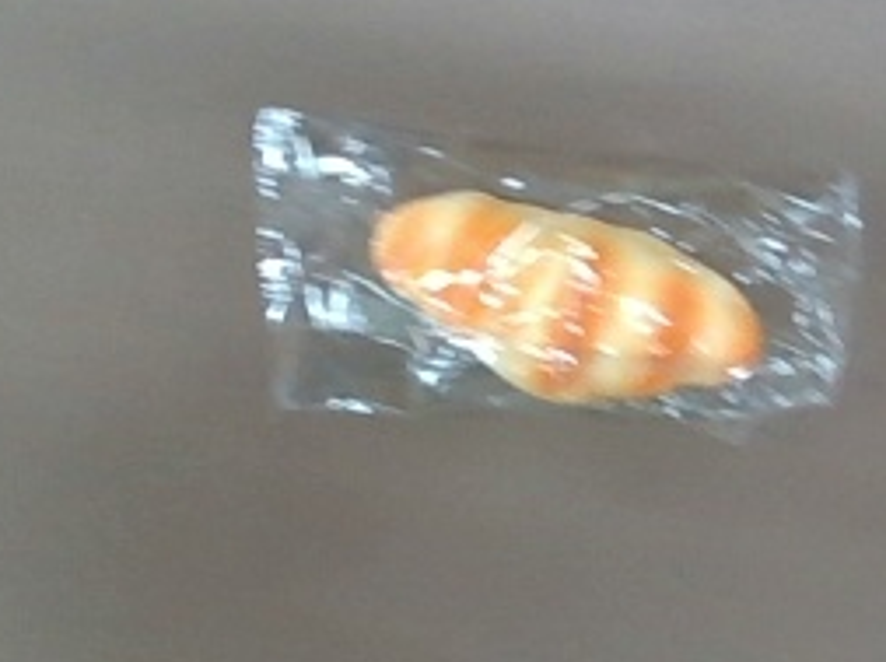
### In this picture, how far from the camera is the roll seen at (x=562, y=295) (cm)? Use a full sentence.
The roll seen at (x=562, y=295) has a depth from the camera of 43.3cm.

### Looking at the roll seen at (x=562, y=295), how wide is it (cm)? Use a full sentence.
The roll seen at (x=562, y=295) is roughly 6.0cm across.

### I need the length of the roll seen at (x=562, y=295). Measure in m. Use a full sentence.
At its longest, the roll seen at (x=562, y=295) measures roughly 0.131m.

